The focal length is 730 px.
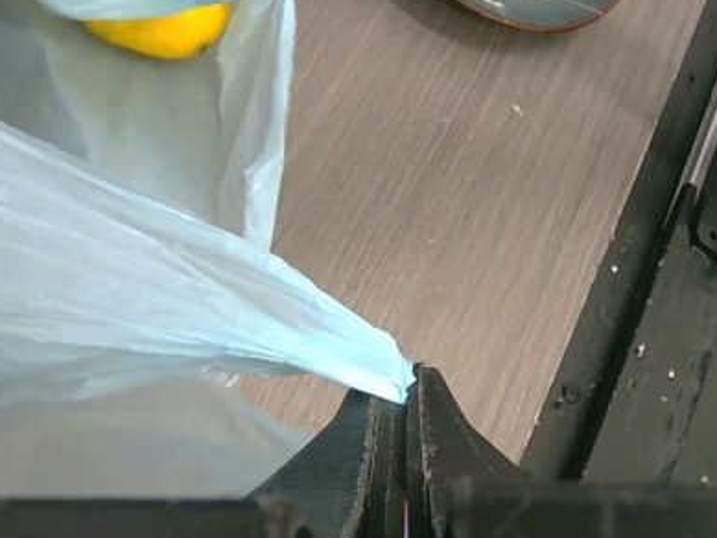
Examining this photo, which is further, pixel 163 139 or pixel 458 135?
pixel 458 135

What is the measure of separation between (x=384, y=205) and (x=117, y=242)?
279 mm

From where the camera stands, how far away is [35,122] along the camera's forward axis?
1.038 feet

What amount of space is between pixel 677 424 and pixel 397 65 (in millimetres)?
287

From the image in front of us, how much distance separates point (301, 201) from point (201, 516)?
1.189ft

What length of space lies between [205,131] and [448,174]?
0.481 feet

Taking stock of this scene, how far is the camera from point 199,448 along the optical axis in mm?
342

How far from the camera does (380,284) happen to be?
0.399 m

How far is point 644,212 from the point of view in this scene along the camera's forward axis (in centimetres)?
49.1

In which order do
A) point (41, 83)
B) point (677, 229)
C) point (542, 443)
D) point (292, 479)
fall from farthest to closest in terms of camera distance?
point (677, 229), point (542, 443), point (41, 83), point (292, 479)

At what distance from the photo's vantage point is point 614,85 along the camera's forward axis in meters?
0.489

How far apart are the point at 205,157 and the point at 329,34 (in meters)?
0.119

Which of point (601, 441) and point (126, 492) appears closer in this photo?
point (126, 492)

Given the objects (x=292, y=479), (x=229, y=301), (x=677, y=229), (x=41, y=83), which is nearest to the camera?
(x=292, y=479)

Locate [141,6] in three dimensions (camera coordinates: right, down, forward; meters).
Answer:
(-0.088, -0.107, 0.306)

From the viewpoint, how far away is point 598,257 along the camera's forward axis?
45.5 centimetres

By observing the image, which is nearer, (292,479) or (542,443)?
(292,479)

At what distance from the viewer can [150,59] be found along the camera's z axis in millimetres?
352

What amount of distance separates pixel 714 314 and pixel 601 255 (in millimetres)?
98

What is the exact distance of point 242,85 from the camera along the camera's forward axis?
1.148 feet

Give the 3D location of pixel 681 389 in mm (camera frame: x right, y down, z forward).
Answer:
(211, 79, 455)

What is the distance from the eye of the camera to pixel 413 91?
0.431 m

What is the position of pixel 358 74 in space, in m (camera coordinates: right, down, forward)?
(0.001, -0.111, 0.419)
